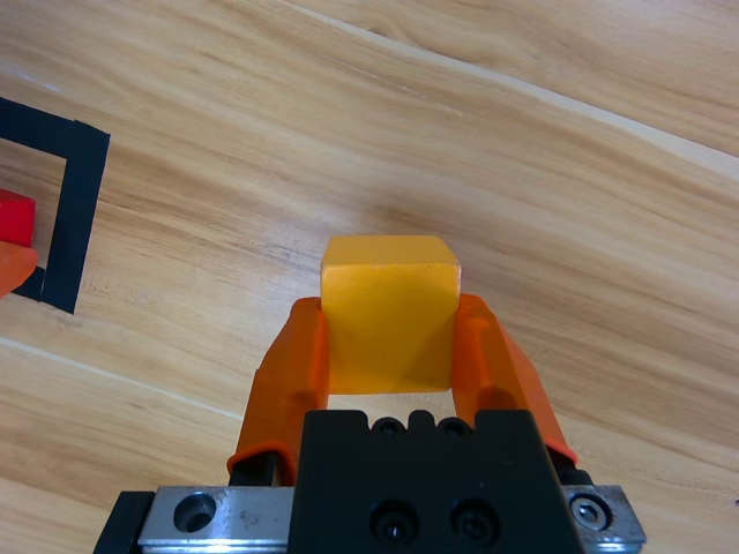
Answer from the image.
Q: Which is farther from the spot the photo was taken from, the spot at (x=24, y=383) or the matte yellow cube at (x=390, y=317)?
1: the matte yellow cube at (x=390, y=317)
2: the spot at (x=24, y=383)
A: 2
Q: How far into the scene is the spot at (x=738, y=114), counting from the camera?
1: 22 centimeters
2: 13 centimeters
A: 1
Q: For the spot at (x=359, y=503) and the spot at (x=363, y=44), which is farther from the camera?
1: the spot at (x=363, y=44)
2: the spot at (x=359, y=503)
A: 1
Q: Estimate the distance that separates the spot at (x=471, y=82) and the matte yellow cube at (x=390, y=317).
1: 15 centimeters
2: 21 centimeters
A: 1
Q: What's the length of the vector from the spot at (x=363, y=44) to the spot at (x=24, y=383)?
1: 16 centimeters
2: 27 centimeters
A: 2
